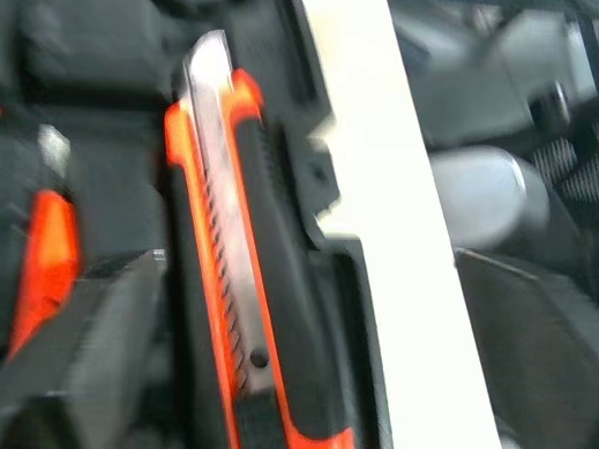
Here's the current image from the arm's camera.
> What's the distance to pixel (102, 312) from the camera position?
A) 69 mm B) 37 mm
A) 69 mm
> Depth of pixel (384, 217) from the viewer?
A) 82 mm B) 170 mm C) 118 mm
B) 170 mm
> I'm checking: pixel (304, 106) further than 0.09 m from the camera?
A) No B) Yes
B) Yes
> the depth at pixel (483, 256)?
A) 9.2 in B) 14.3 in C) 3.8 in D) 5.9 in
C) 3.8 in
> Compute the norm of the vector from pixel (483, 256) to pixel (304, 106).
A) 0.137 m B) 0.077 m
B) 0.077 m
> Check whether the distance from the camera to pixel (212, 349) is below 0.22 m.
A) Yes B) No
A) Yes
